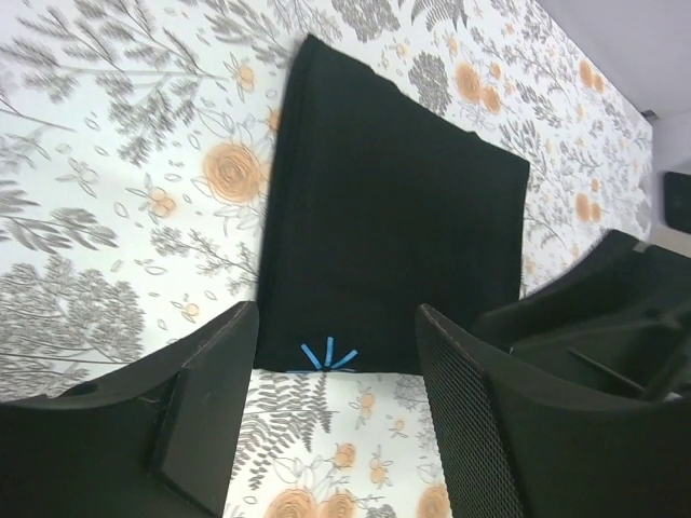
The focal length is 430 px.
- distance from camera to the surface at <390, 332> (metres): 0.34
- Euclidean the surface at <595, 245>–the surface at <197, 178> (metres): 0.27
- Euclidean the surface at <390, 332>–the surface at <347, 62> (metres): 0.22
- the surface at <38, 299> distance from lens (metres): 0.21
